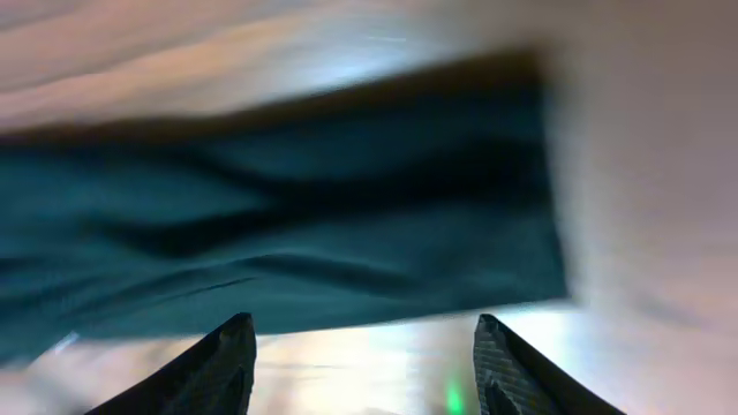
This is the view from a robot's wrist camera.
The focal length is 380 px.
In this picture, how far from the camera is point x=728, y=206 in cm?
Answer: 16.7
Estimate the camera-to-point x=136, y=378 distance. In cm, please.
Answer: 40.0
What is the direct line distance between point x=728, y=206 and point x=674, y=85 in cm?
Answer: 7.1
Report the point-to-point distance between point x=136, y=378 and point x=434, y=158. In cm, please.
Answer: 41.6
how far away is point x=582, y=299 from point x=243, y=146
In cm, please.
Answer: 20.9
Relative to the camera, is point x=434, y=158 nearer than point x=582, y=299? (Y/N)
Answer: Y
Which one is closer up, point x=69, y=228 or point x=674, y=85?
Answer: point x=674, y=85
